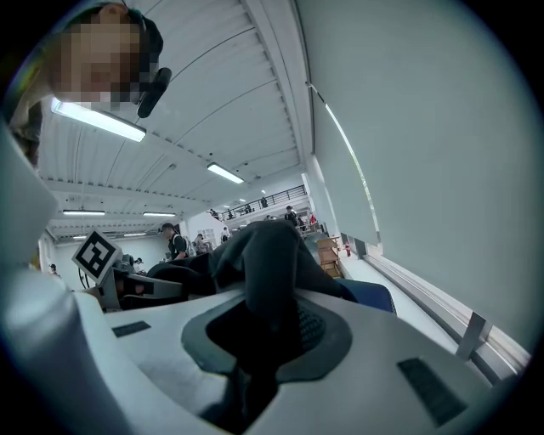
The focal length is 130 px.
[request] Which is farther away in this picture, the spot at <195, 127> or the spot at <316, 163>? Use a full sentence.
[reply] Comparing how far the spot at <195, 127> and the spot at <316, 163> are from the camera, the farther is the spot at <316, 163>.
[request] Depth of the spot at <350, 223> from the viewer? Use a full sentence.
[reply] The camera is separated from the spot at <350, 223> by 5.0 feet.
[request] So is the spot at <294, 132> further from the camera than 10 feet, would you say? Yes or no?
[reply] no
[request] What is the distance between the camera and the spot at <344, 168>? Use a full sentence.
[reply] The camera is separated from the spot at <344, 168> by 3.9 feet.
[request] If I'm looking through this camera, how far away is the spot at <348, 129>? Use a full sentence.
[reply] Measured from the camera, the spot at <348, 129> is 2.7 feet away.
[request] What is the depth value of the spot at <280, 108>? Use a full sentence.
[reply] The depth of the spot at <280, 108> is 5.2 feet.
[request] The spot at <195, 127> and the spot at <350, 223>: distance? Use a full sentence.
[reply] The distance separating the spot at <195, 127> and the spot at <350, 223> is roughly 8.5 feet.
